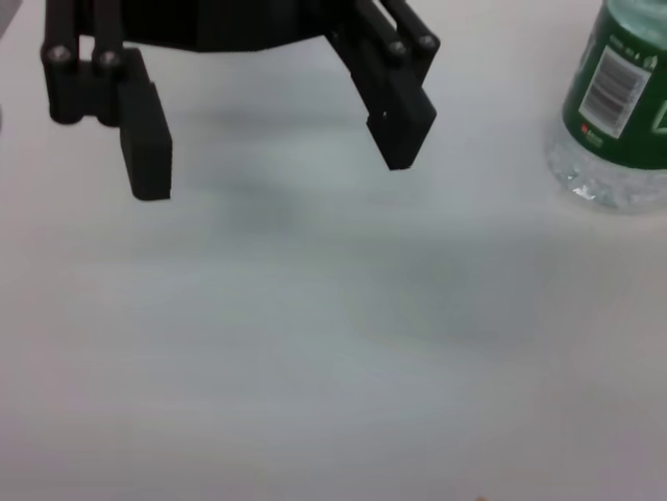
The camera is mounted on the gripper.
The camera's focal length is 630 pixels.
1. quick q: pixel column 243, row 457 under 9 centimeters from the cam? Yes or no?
no
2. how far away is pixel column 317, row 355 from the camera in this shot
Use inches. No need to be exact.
about 9 inches
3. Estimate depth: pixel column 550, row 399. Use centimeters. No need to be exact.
about 23 centimeters
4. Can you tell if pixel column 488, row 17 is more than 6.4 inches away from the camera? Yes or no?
yes
